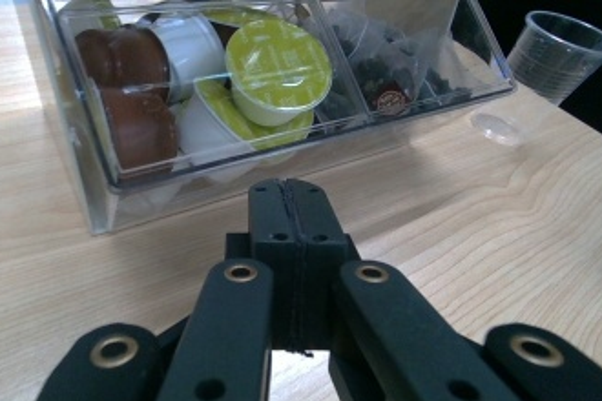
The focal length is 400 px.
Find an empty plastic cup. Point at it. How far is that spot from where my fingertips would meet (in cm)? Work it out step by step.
Where the fingertips would meet: pixel (274, 201), depth ≈ 10.8 cm
Empty plastic cup: pixel (560, 51), depth ≈ 29.0 cm
Forward = object depth - fingertip depth = 29.0 - 10.8 = 18.2 cm
Right of the fingertips ≈ 22.0 cm
Down from the fingertips ≈ -11.9 cm
Straight-line distance = √(forward² + right² + down²) = √(18.2² + 22.0² + (-11.9)²) = 30.9 cm
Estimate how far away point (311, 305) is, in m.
0.09
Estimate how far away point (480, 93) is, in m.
0.25
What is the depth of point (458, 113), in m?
0.25
